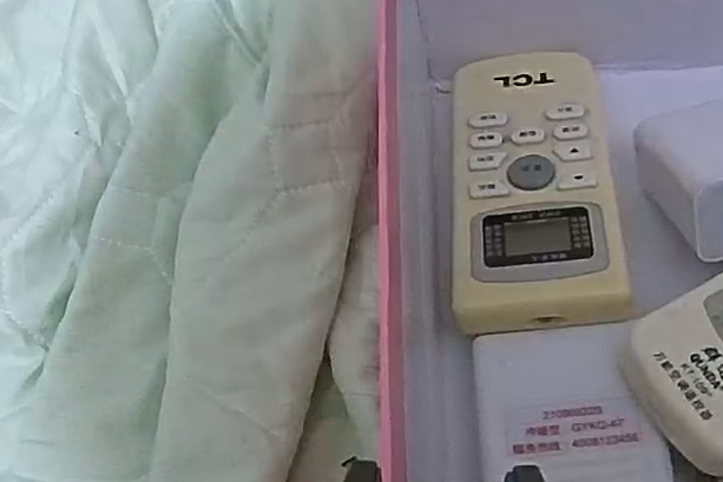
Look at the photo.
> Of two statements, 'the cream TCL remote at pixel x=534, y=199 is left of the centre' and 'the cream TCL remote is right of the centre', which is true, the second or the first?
The second
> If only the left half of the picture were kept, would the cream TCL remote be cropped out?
Yes
